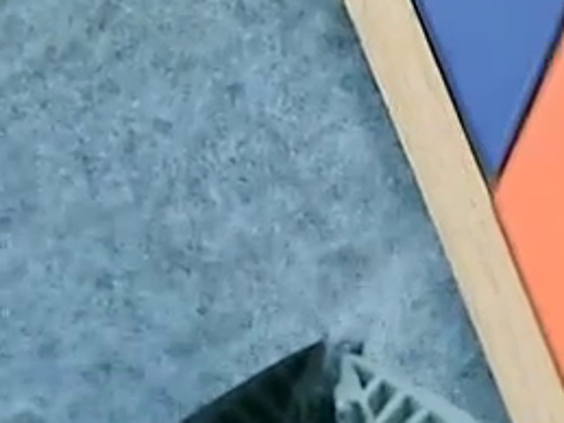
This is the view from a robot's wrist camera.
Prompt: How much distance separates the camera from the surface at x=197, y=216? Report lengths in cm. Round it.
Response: 17 cm

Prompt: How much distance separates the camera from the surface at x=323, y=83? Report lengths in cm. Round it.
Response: 17 cm

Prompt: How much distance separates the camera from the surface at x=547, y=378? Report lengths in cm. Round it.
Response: 15 cm

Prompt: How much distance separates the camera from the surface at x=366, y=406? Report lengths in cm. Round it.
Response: 11 cm

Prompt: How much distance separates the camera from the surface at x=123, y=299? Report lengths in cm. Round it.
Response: 17 cm

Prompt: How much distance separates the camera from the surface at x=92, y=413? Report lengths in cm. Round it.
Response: 17 cm

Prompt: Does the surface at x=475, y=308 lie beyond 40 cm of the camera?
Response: no

